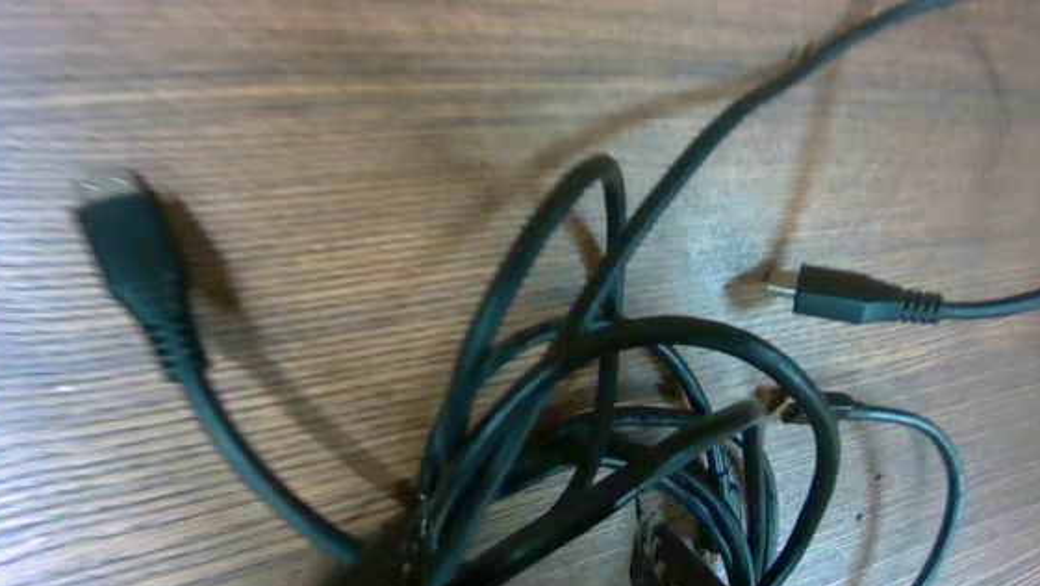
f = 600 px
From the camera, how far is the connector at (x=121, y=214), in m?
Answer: It's about 0.118 m away.
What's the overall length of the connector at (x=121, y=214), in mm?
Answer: Around 45 mm, longest side.
